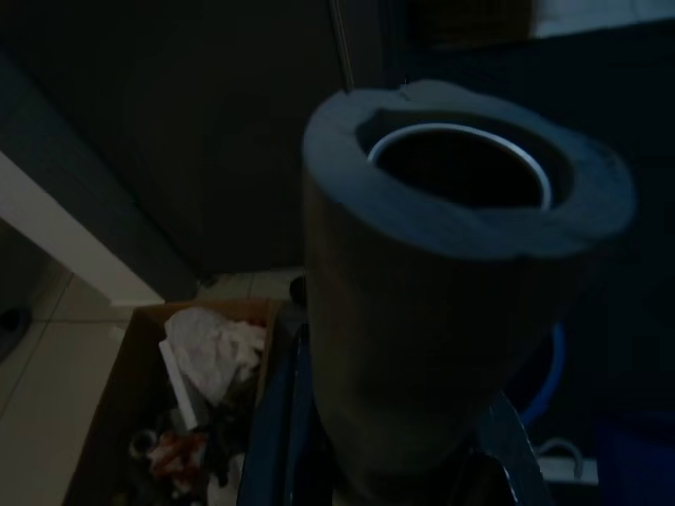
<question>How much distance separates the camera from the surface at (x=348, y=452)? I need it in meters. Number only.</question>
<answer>0.066</answer>
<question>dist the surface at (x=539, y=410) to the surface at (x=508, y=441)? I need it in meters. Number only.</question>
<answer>0.506</answer>
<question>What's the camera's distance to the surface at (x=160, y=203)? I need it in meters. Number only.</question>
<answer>0.862</answer>
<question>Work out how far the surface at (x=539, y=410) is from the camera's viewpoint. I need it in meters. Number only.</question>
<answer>0.501</answer>
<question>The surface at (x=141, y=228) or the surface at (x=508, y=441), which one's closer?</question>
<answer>surface at (x=508, y=441)</answer>
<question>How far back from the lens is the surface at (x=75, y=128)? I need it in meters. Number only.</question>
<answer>0.712</answer>
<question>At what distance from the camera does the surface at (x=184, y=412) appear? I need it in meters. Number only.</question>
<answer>0.800</answer>
